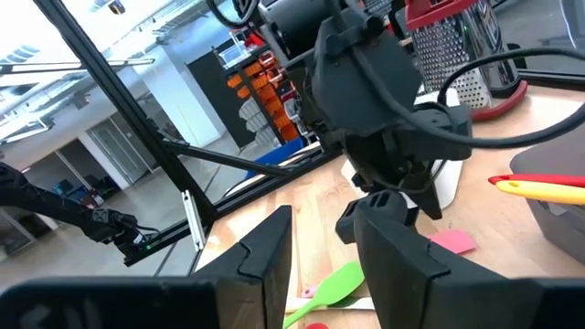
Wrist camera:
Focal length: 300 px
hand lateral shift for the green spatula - Right: 4.9 centimeters.
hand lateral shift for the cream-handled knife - Right: 5.5 centimeters.
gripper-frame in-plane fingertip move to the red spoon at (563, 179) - Right: 18.6 centimeters; down: 2.9 centimeters.
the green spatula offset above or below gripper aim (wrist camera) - Down: 19.8 centimeters.
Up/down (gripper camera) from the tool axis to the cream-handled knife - Down.
